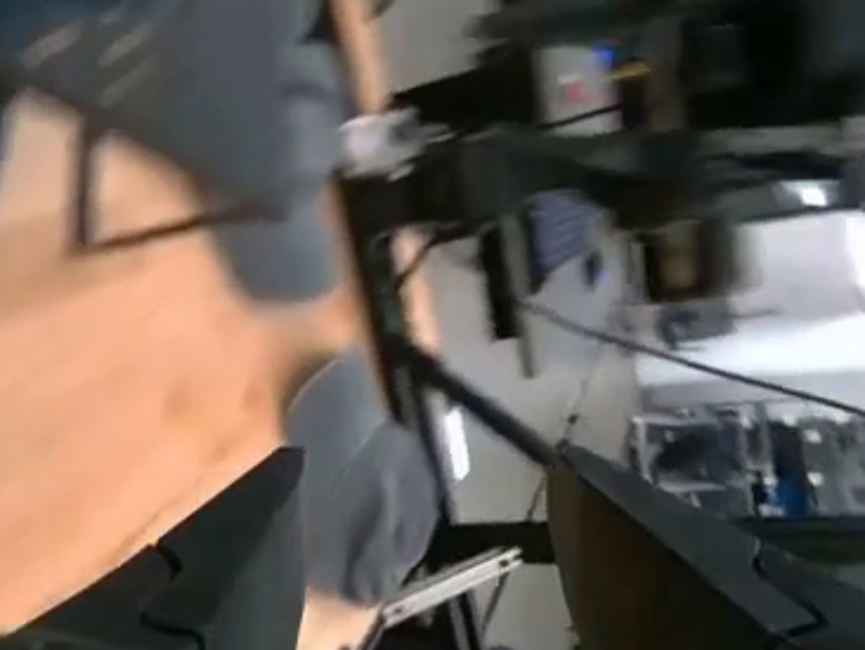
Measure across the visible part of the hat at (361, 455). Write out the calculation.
True span ≈ 20.6 cm
Edge pixels: (346, 354), (383, 602)
Span in the image = √((383 - 346)² + (602 - 354)²) = 251 px
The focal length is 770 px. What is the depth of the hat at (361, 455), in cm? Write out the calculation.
Distance = focal length × true span / span in the image = 770 × 20.6 / 251 = 63.2 cm
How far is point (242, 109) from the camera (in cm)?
34.1
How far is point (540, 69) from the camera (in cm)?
101.6
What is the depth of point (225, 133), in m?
0.327
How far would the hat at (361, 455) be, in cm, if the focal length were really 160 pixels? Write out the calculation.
Distance = focal length × true span / span in the image = 160 × 20.6 / 251 = 13.1 cm
